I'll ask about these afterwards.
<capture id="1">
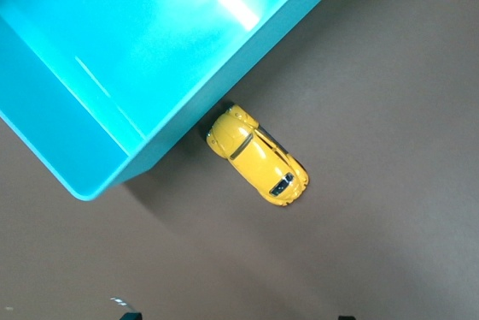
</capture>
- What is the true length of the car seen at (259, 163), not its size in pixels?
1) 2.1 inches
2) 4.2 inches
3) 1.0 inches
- 2
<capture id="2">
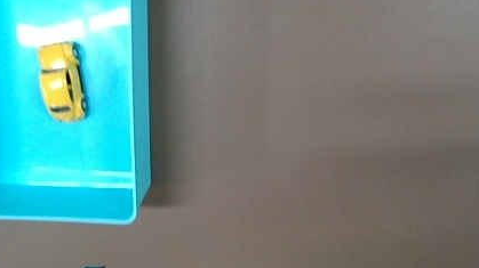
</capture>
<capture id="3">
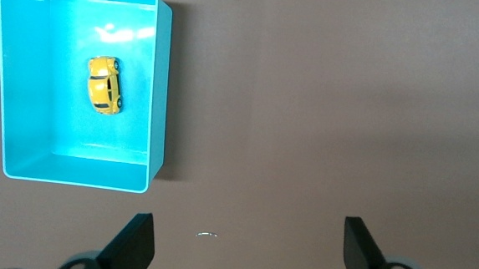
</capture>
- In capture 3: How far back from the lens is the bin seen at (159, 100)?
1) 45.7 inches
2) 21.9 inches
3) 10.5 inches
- 2
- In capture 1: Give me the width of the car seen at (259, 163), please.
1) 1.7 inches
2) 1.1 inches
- 1
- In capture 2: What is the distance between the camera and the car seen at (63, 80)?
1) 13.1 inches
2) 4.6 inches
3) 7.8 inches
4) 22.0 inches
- 4
